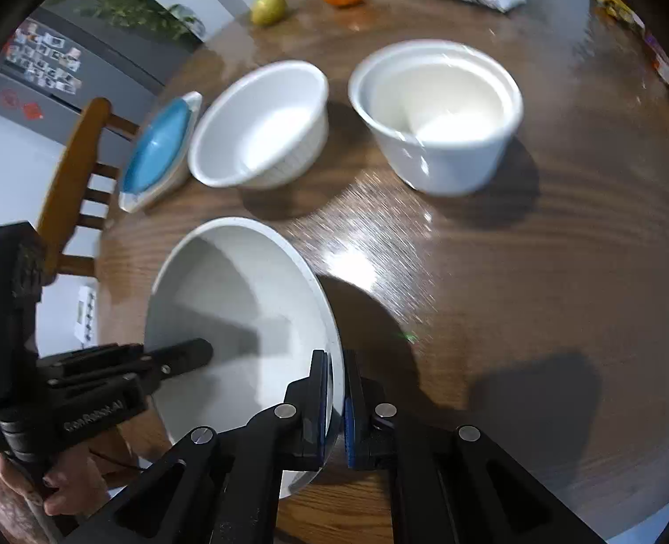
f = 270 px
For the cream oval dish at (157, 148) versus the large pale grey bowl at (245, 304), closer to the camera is the large pale grey bowl.
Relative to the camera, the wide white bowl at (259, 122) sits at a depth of 21.1 cm.
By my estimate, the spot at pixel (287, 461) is 5.9 cm from the camera.
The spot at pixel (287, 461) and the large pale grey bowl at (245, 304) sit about 11.4 cm from each other.
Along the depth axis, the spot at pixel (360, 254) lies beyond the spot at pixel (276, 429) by 9.9 cm.
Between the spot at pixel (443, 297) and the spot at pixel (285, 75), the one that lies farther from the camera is the spot at pixel (285, 75).
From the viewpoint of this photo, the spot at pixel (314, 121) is 14.2 cm away.
